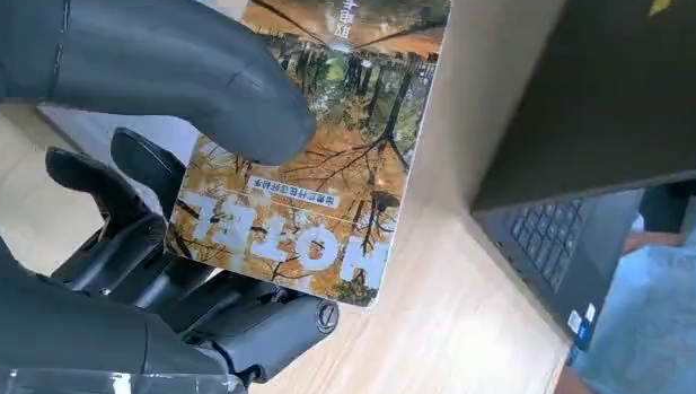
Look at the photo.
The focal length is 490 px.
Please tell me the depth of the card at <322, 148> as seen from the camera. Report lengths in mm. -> 121 mm.
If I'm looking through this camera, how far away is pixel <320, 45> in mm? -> 126 mm.
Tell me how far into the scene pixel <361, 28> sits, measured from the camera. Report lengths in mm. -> 125 mm.
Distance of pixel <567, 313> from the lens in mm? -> 495 mm.
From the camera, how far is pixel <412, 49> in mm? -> 124 mm.
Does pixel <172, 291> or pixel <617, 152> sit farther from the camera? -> Pixel <617, 152>.
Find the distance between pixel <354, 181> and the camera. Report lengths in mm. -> 120 mm.
